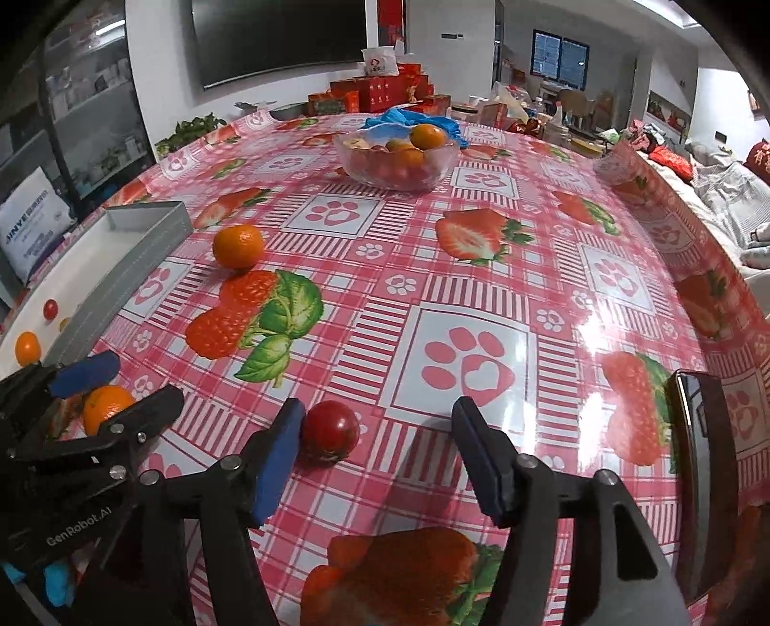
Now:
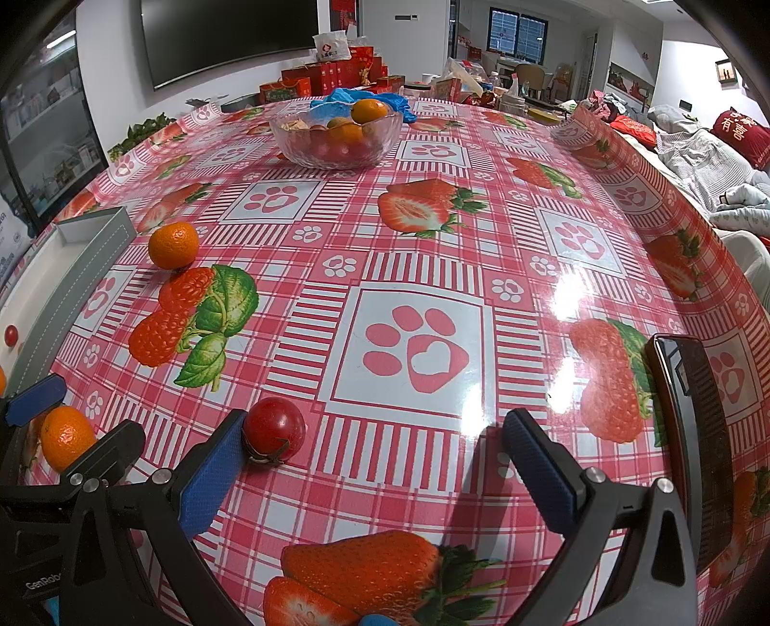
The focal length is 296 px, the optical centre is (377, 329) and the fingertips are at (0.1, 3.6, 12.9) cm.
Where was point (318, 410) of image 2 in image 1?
[378, 414]
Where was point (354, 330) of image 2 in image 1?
[414, 345]
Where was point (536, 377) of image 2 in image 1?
[571, 400]
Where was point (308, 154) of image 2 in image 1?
[370, 173]
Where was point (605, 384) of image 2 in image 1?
[630, 412]
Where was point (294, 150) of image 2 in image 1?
[357, 168]
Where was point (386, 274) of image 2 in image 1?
[444, 296]
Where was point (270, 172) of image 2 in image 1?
[330, 185]
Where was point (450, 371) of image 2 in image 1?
[498, 389]
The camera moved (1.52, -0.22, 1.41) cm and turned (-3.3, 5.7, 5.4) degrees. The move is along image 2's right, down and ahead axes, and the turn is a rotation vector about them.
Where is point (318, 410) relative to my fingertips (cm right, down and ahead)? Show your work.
Match in image 1: (378, 414)
Lens distortion: small
Without the rotation = (378, 414) rotated by (3.3, -5.7, -5.4) degrees = (356, 397)
Shift in x = 356 − 318 = 38 px
Pixels from centre = 356 − 377 = -21 px
Depth = (focal length × move right − pixels from centre × move ahead) ÷ shift = (296 × 1.52 − (-21) × 1.41) ÷ 38 = (449.92 − (-29.61)) ÷ 38 = 479.53 ÷ 38 = 12.6 cm
Right of the camera ≈ -2.6 cm
Down from the camera ≈ 3.6 cm
Offset = (right, down, depth) − fingertips = (-2.6, 3.6, 12.6) − (0.1, 3.6, 12.9) = (-2.7, 0.0, -0.3) cm
Between the fingers? maybe
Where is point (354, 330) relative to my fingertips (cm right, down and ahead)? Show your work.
Match in image 1: (414, 345)
Lens distortion: small
Without the rotation = (414, 345) rotated by (3.3, -5.7, -5.4) degrees = (385, 326)
Shift in x = 385 − 354 = 31 px
Pixels from centre = 385 − 377 = 8 px
Depth = (focal length × move right − pixels from centre × move ahead) ÷ shift = (296 × 1.52 − 8 × 1.41) ÷ 31 = (449.92 − 11.28) ÷ 31 = 438.64 ÷ 31 = 14.1 cm
Right of the camera = (x − centre x) × depth ÷ focal length = (354 − 377) × 14.1 ÷ 296 = -1.1 cm
Down from the camera = (y − centre y) × depth ÷ focal length = (330 − 329) × 14.1 ÷ 296 = 0.0 cm
Offset = (right, down, depth) − fingertips = (-1.1, 0.0, 14.1) − (0.1, 3.6, 12.9) = (-1.2, -3.6, 1.2) cm
Between the fingers? no
